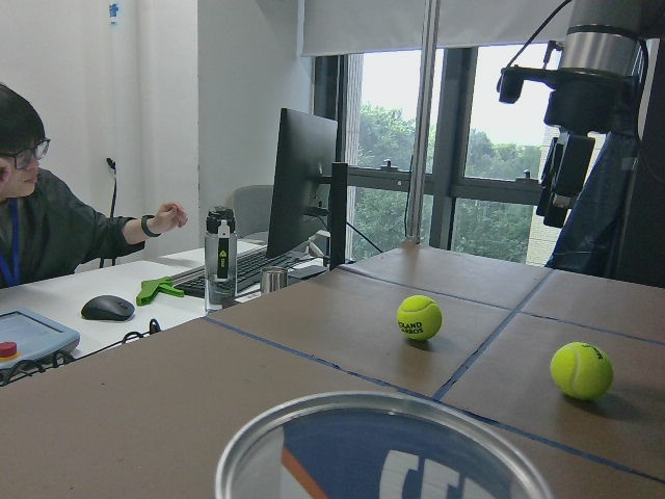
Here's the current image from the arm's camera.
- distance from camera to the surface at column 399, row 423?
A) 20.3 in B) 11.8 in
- A) 20.3 in
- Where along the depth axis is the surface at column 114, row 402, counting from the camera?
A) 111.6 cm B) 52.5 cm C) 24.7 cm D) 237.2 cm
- B) 52.5 cm
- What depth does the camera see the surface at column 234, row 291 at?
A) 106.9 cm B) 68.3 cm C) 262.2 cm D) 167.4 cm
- A) 106.9 cm
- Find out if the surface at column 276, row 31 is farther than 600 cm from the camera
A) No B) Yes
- A) No
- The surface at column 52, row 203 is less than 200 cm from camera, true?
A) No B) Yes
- B) Yes
